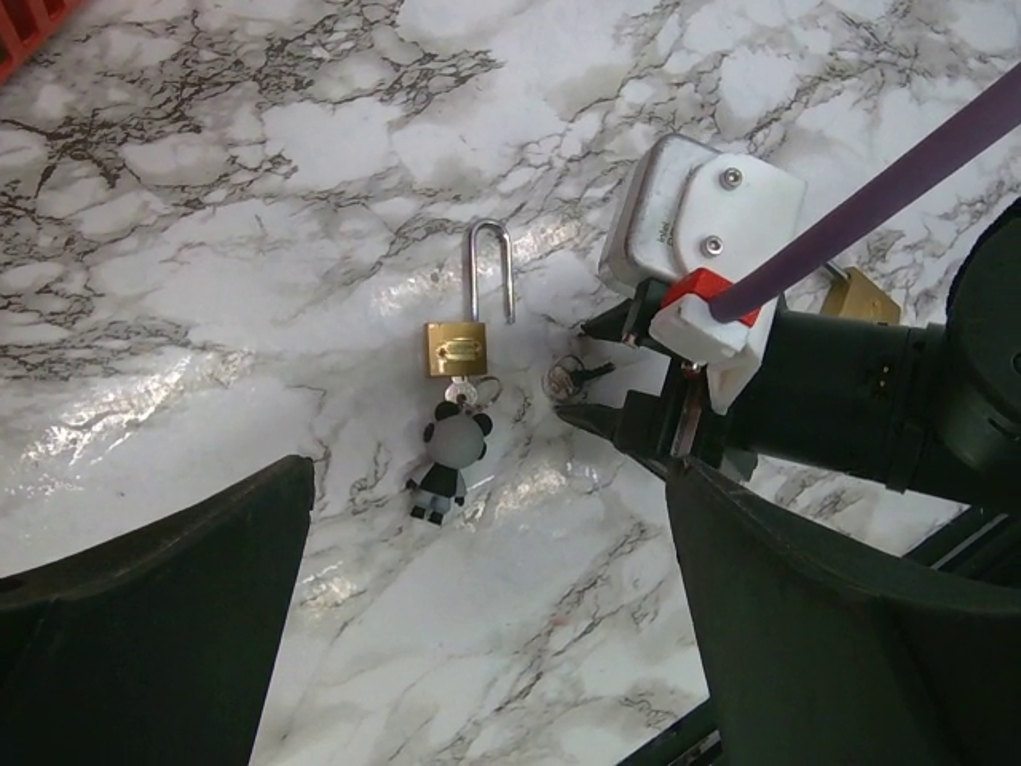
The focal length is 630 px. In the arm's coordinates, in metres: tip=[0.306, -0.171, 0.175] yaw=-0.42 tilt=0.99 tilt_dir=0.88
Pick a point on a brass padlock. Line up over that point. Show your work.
Brass padlock: pixel (855, 296)
Spot straight below the gripper: (377, 449)
Offset right in the image ≈ 0.296 m
Offset up in the image ≈ 0.092 m
Image right, in the arm's axes = (cos(yaw), sin(yaw)) = (cos(-0.42), sin(-0.42)) = (0.913, -0.408)
Image up, in the arm's axes = (-sin(yaw), cos(yaw)) = (0.408, 0.913)
Move = offset right · image right + offset up · image up = 0.296 · (0.913, -0.408) + 0.092 · (0.408, 0.913) = (0.308, -0.037) m
Goal = tip + move = (0.306, -0.171) + (0.308, -0.037) = (0.614, -0.208) m
Length of the move = √(0.308² + (-0.037)²) = 0.310 m
Already lined up (within 0.02 m)? 0.310 ≥ 0.02, so no
